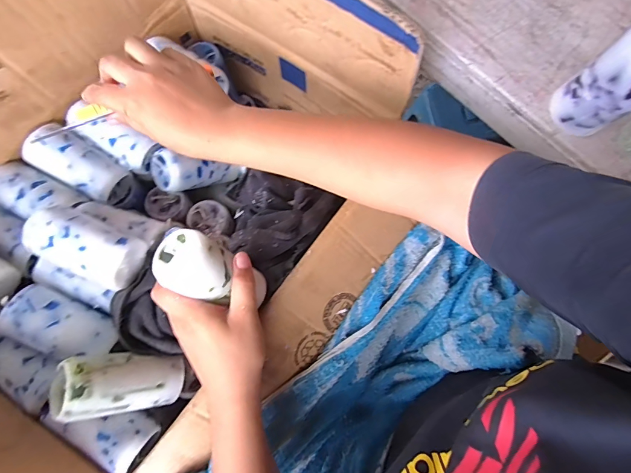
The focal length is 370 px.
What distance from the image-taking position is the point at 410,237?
0.411 m

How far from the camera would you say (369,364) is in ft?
1.396

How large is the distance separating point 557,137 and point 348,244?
8.47 inches

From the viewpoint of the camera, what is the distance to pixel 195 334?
310 mm

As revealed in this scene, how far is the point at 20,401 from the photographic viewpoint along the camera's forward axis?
1.137 feet

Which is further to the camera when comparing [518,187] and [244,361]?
[244,361]

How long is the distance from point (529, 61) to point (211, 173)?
0.352 metres

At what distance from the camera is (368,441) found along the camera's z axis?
42.2 centimetres

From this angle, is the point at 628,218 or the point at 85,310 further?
the point at 85,310

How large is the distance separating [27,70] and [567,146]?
514 millimetres

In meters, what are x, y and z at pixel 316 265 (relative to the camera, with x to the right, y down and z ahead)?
(0.002, 0.029, 0.376)

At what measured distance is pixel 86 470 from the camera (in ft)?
1.091

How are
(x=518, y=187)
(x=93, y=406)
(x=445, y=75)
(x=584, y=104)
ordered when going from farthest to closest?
(x=445, y=75) → (x=93, y=406) → (x=584, y=104) → (x=518, y=187)

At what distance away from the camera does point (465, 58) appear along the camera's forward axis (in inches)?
12.99

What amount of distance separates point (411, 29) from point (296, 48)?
0.167 m

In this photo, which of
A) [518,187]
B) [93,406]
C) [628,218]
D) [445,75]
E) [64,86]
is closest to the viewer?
[628,218]

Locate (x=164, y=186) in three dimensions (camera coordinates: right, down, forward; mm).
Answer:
(-176, -59, 442)

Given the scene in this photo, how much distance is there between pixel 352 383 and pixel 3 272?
1.206 ft

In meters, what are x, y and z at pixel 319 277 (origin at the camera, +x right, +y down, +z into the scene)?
(0.005, 0.043, 0.379)

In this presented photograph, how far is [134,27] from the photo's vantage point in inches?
16.48

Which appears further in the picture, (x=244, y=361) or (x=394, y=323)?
(x=394, y=323)

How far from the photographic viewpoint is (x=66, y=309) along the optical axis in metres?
0.359

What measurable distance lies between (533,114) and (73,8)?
17.76 inches
